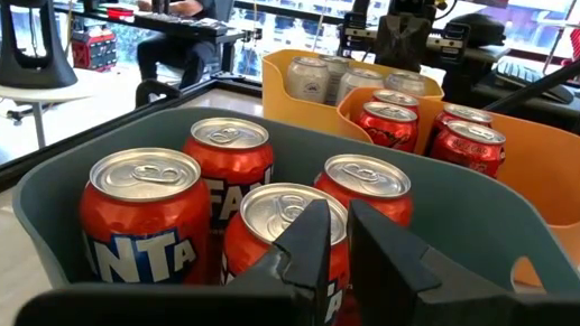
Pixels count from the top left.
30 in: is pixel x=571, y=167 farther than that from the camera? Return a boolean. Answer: False
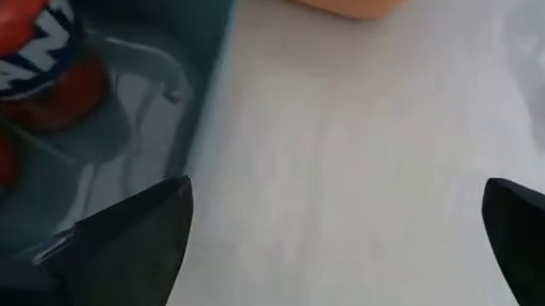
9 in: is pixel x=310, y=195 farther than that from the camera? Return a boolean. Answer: True
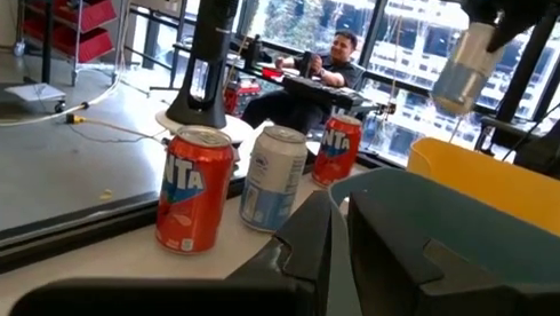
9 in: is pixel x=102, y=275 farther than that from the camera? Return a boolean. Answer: True
